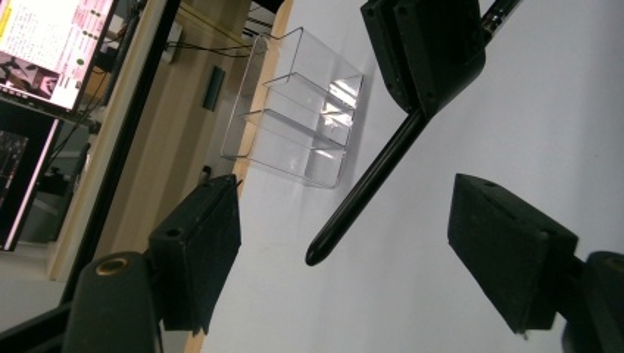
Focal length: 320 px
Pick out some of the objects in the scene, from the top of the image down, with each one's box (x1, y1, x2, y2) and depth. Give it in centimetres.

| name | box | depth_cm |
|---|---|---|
| computer monitor | [0, 0, 116, 112] | 139.1 |
| clear plastic organizer | [221, 28, 364, 188] | 27.8 |

